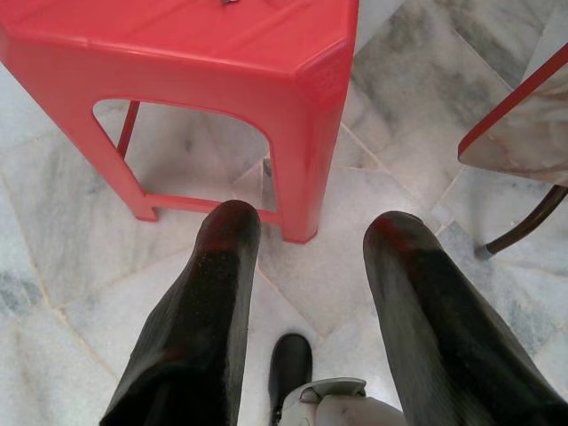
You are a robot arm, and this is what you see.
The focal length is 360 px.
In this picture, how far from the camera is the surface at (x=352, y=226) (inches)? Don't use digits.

twenty-seven inches

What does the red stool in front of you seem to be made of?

It seems to be made of plastic.

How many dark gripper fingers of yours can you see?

You can see two dark gripper fingers.

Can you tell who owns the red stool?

No, I can't tell.

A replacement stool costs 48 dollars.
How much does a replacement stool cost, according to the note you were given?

A replacement stool costs 48 dollars.

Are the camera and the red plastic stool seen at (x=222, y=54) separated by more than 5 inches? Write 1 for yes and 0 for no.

1

